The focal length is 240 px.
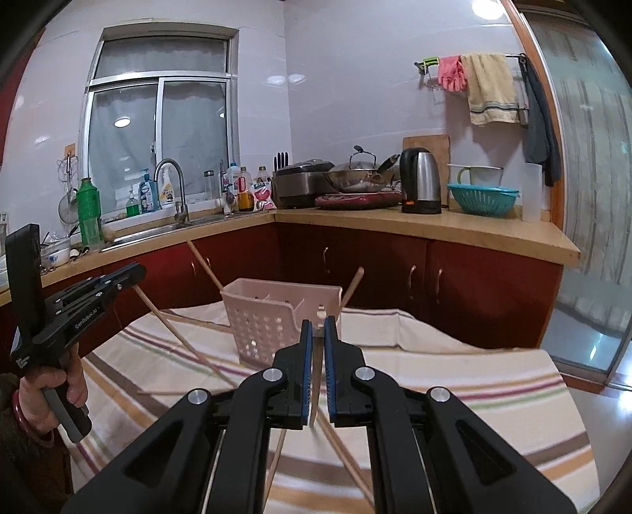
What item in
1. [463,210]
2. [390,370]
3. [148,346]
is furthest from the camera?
[463,210]

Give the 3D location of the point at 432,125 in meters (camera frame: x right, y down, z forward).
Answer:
(0.555, -0.678, 0.933)

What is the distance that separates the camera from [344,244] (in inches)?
32.12

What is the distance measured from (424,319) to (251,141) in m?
1.523

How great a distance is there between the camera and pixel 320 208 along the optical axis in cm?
110.0

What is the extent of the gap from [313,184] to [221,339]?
2.875 ft

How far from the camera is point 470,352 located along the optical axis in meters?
0.366

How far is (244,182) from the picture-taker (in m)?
1.322

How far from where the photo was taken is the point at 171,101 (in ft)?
3.749

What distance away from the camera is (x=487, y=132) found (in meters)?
0.747

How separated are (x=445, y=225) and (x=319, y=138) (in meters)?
1.250

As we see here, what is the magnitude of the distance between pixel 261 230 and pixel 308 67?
4.393 ft

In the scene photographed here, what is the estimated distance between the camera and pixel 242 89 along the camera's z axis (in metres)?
1.324

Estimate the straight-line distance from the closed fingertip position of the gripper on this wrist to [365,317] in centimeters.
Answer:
44.5

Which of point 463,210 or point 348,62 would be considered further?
point 348,62

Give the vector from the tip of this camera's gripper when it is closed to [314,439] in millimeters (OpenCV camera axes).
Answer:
(-6, 182, 120)

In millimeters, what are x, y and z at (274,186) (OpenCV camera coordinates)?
(-234, -432, 1256)

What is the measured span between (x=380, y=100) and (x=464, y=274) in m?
1.084

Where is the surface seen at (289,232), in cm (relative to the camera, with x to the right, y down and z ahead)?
(-12.0, -14.7, 103.2)

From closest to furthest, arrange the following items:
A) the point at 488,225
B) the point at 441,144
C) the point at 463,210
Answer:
the point at 488,225 → the point at 463,210 → the point at 441,144

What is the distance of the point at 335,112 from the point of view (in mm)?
1321

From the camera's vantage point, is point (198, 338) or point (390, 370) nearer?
point (390, 370)

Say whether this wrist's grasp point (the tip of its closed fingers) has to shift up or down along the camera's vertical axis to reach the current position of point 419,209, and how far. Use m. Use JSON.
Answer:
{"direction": "up", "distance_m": 0.224}

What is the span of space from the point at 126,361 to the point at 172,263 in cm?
48.9

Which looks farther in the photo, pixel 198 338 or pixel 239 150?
pixel 239 150

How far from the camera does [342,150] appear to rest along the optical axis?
138.1cm

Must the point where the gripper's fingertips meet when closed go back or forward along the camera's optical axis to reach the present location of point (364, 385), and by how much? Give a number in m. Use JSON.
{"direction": "back", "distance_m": 0.060}
